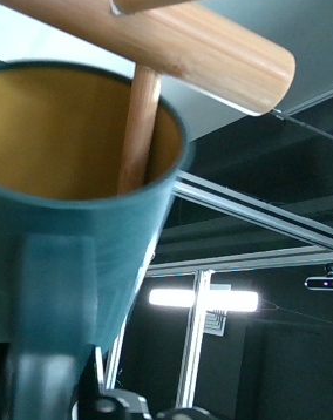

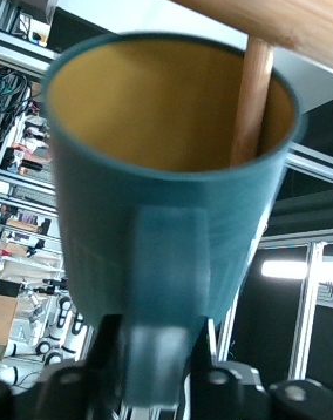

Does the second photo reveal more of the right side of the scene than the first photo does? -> no
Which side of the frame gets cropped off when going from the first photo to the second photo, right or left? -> right
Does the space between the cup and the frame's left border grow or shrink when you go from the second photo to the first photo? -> shrink
